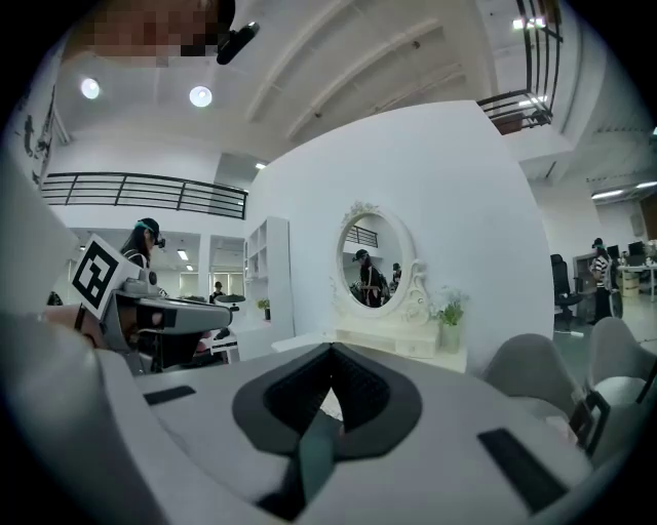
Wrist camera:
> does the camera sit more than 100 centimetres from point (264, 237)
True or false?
True
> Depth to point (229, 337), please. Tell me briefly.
I'd estimate 122.2 centimetres.
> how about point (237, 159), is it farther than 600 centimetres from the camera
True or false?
False
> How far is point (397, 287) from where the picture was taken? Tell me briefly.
It's roughly 75.9 centimetres from the lens.
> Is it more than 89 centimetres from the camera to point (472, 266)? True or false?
False
